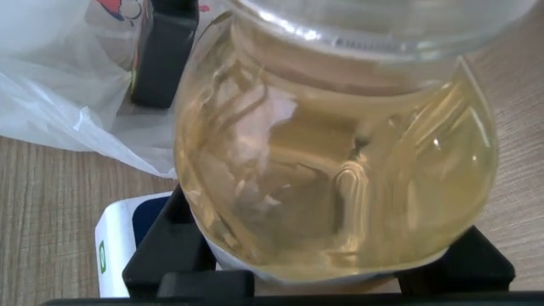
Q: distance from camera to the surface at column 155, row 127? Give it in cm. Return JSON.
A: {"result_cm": 23.8}
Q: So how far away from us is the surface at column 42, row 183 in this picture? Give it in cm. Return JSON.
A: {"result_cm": 18.2}
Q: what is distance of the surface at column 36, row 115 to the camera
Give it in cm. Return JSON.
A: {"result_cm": 15.8}
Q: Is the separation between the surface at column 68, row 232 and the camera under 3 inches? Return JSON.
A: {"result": false}
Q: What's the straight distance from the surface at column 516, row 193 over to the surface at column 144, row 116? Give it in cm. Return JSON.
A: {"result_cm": 37.1}
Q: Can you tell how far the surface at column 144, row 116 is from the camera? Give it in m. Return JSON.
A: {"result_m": 0.242}
